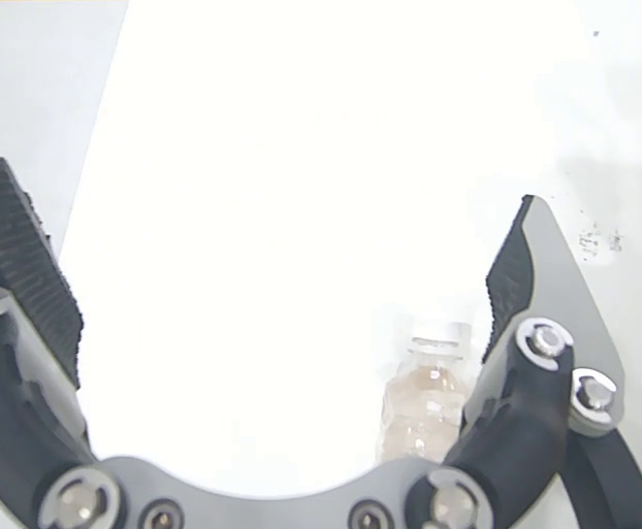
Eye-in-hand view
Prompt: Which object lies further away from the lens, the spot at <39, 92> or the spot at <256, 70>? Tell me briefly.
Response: the spot at <39, 92>

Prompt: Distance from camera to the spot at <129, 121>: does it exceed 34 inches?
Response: No.

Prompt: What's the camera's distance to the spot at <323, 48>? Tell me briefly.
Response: I'd estimate 14.7 inches.

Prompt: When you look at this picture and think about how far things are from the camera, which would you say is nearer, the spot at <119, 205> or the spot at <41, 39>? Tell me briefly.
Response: It looks like the spot at <119, 205> is nearer.

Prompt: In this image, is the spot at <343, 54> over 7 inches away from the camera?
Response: Yes.

